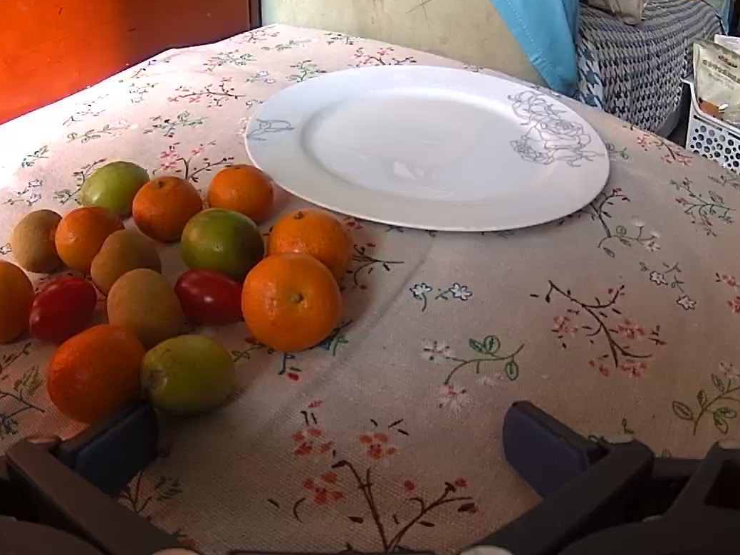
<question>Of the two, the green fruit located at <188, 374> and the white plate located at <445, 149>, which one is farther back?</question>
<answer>white plate</answer>
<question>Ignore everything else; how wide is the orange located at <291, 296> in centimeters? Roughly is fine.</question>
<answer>3</answer>
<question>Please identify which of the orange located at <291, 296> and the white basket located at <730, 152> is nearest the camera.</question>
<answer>orange</answer>
